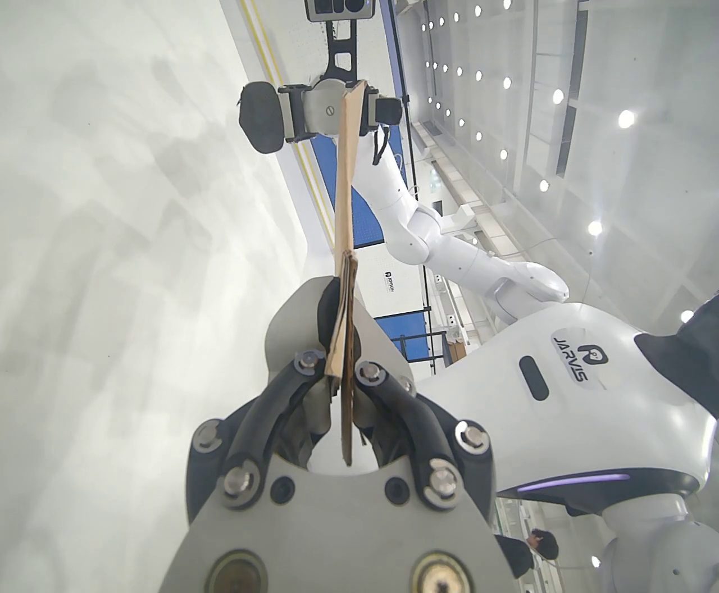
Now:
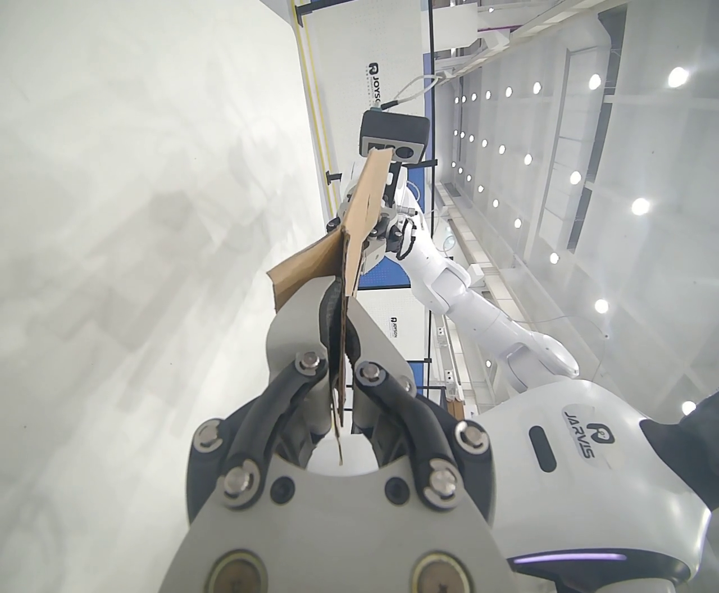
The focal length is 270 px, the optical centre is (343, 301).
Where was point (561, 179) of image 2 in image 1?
[543, 100]
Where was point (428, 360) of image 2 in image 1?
[428, 309]
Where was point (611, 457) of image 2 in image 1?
[606, 377]
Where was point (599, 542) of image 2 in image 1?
[600, 464]
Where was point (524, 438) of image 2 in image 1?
[514, 369]
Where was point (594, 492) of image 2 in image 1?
[589, 415]
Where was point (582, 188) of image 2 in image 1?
[566, 107]
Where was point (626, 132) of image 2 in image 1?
[605, 40]
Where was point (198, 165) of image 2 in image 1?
[99, 132]
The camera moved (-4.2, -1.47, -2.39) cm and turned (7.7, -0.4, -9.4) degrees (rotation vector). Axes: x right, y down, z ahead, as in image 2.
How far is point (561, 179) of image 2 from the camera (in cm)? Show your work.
Match in image 1: (543, 100)
Lens distortion: too large to triangulate
Depth by eye ~ 415.4 cm
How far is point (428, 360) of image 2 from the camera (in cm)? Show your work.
Match in image 1: (428, 309)
Lens distortion: small
Corrected for the turn = (428, 309) rotated by (-7.7, 0.4, 9.4) degrees = (426, 360)
Disparity in x = 426 - 428 = -2 px, too small to triangulate
Depth by eye ~ 381.2 cm
